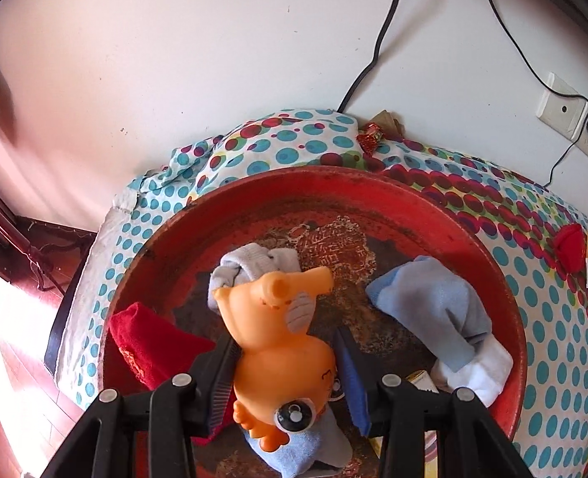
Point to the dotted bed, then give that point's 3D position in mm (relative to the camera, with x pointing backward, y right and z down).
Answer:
[311, 145], at (-275, 20, -106)

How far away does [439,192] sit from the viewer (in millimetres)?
266

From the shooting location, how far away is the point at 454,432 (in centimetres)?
4.6

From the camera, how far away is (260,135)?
11.54 inches

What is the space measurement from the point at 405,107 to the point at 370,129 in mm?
68

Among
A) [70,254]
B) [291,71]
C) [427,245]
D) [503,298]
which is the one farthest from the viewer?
[70,254]

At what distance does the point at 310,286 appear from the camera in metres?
0.101

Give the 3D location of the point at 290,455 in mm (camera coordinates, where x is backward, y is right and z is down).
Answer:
(-97, -1, 110)

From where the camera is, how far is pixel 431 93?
0.268 meters

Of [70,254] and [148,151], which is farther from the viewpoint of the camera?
[70,254]

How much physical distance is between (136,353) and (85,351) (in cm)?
34.1

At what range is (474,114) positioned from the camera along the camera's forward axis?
0.864ft

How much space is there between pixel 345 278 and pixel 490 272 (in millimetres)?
128

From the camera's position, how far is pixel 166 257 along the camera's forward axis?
0.650 feet

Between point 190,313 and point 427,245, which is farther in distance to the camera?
point 427,245

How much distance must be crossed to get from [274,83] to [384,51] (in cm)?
15.8

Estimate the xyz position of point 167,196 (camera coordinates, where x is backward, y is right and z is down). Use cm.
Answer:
(-45.9, -24.8, -8.8)

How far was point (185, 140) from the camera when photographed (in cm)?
43.2
